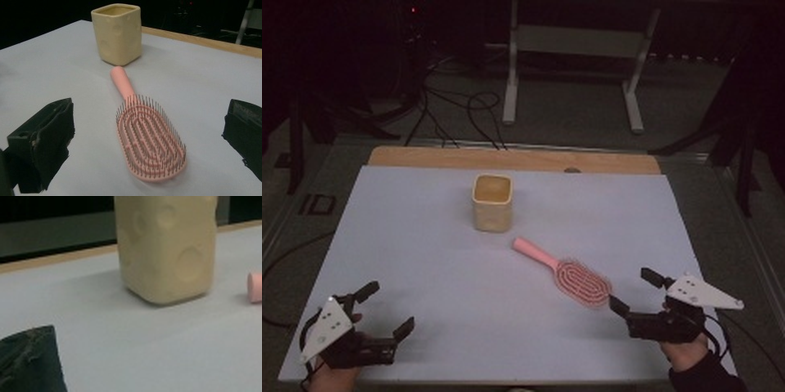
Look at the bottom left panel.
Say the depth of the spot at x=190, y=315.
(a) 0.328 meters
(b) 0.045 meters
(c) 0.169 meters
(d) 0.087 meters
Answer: a
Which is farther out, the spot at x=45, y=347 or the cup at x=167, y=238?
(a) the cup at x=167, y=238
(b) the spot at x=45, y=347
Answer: a
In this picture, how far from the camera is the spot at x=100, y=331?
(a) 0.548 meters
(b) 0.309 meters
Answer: b
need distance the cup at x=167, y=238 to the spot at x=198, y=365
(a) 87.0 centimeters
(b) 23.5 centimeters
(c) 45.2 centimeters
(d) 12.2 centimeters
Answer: d
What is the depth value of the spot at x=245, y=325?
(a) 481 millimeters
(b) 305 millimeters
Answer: b
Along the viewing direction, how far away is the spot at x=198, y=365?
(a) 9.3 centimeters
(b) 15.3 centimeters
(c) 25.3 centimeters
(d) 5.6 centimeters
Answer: c
